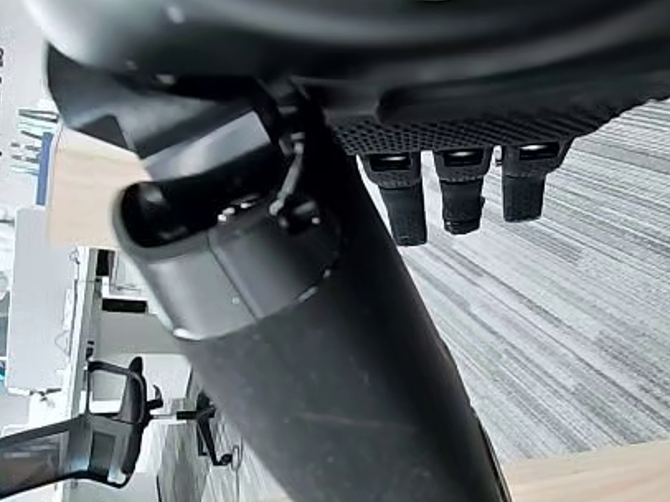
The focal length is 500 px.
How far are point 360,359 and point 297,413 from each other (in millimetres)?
11

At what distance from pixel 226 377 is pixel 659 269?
0.890 metres

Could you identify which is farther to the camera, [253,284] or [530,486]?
[530,486]

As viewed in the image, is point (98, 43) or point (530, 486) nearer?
point (98, 43)

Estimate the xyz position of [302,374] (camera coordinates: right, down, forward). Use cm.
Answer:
(-0.4, 1.6, 6.4)

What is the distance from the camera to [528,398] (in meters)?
0.989

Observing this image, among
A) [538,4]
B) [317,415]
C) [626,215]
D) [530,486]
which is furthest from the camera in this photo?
[626,215]

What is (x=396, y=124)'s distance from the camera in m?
0.068

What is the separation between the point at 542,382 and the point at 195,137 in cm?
104.2

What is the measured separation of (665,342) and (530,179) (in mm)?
795

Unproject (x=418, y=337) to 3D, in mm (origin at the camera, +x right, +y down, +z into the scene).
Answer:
(12, 12, 70)

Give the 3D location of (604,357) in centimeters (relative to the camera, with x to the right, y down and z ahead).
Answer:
(48.7, 19.2, 83.5)

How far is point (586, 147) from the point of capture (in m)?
0.938

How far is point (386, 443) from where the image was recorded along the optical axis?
0.067 meters

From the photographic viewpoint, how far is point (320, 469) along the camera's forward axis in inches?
2.72

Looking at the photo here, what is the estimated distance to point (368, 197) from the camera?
0.070m

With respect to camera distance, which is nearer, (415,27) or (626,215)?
(415,27)

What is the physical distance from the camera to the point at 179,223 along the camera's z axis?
65 millimetres

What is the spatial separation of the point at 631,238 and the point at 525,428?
17.64 inches

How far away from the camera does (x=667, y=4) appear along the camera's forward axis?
0.044 m

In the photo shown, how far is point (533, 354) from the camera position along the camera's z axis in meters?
0.993

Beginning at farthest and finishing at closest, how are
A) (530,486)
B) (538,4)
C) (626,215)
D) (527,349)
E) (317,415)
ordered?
(527,349) → (626,215) → (530,486) → (317,415) → (538,4)

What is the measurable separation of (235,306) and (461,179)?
0.283 ft
